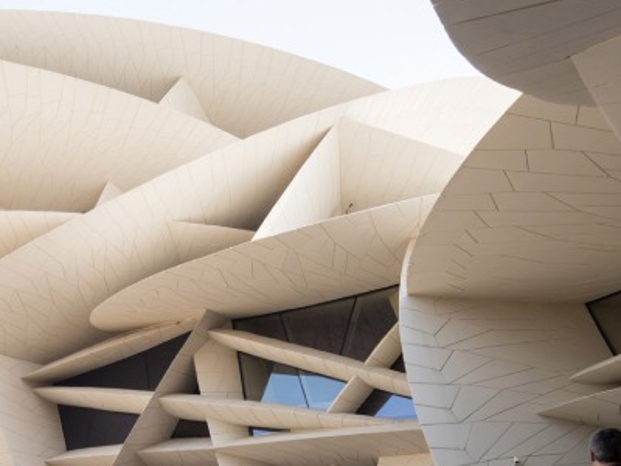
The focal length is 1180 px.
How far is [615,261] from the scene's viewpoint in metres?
16.8

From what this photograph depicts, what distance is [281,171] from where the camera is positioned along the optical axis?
2550cm

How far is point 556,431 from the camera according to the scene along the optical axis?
18.0m

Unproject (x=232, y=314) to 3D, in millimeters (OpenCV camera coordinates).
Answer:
(-1684, 1739, 25077)

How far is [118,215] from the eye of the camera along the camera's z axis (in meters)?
23.6

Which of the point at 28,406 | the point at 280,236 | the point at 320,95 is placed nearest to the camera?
the point at 280,236

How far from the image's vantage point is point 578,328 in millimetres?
18969

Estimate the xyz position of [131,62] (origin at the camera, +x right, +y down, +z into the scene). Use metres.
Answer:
(-5.31, -5.02, 34.67)

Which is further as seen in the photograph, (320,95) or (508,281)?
(320,95)

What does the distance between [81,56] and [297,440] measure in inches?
636

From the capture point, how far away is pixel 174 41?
34.1 meters

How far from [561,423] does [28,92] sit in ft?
51.8

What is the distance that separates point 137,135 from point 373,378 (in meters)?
10.9

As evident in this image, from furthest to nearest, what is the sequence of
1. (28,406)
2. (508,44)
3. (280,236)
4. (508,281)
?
1. (28,406)
2. (280,236)
3. (508,281)
4. (508,44)

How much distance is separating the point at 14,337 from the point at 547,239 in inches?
573

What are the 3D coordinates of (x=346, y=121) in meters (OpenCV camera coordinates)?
(0.72, -2.29, 24.72)

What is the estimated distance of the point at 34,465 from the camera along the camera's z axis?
26132 millimetres

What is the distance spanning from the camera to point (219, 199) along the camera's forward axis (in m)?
25.0

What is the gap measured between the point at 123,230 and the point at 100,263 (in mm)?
1024

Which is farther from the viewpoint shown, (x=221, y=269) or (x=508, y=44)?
(x=221, y=269)

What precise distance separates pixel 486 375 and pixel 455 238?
3345mm

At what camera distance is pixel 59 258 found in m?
23.9

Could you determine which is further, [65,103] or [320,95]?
[320,95]
